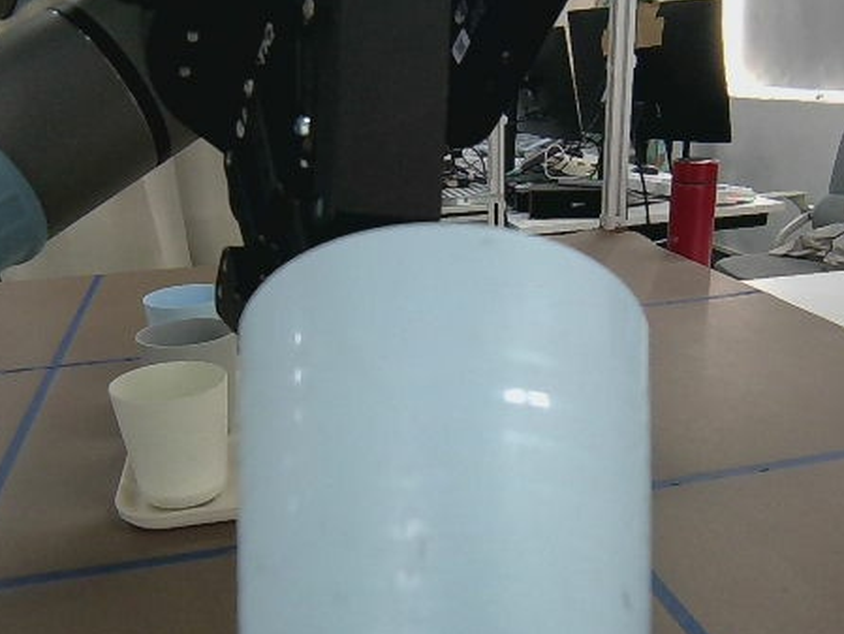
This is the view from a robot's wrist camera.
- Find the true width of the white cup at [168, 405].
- 6.5cm
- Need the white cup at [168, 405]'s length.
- 10.1cm
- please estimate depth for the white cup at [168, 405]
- 54.8cm
